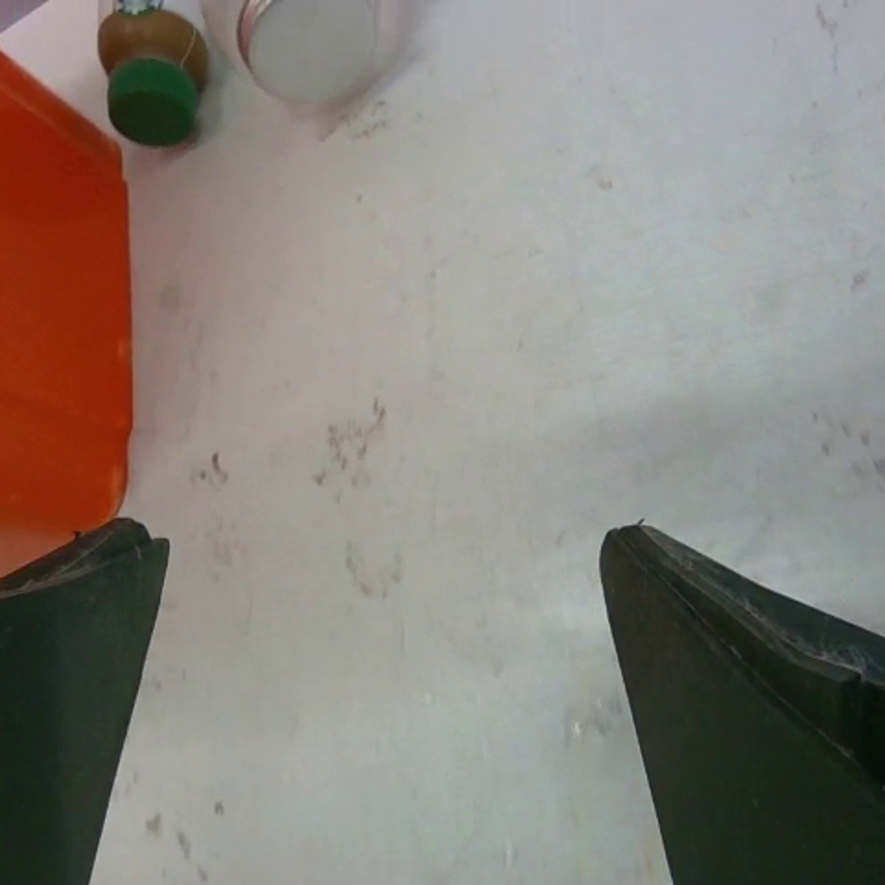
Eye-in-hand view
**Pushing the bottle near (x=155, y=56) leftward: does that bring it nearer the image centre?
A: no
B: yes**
A

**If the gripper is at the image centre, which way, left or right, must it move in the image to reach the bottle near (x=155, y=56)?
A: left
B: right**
A

